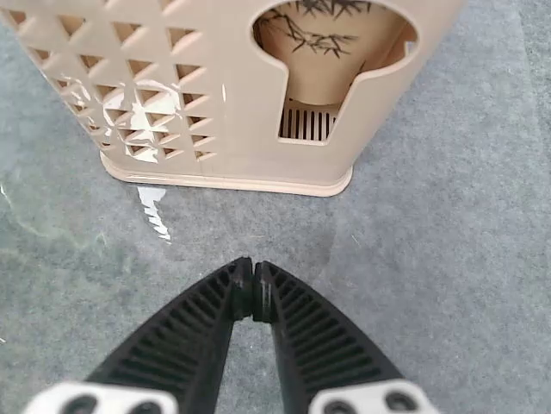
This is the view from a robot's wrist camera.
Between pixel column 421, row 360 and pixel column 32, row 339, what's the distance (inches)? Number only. 7.7
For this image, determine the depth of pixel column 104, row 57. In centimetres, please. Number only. 12.8
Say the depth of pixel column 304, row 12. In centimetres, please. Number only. 11.4
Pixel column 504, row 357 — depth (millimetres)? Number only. 209
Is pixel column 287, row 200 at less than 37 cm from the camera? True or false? true
